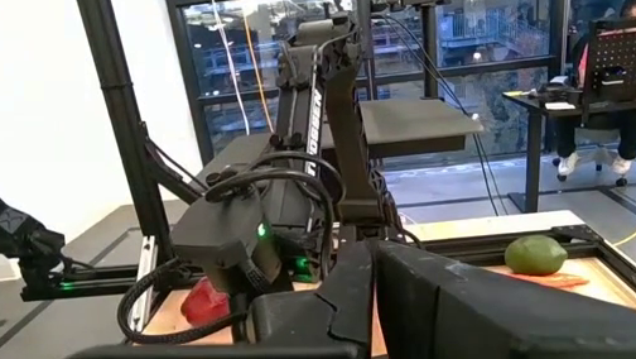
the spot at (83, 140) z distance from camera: 3.11 meters
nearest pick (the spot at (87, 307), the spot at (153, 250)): the spot at (153, 250)
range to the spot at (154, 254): 0.69 meters
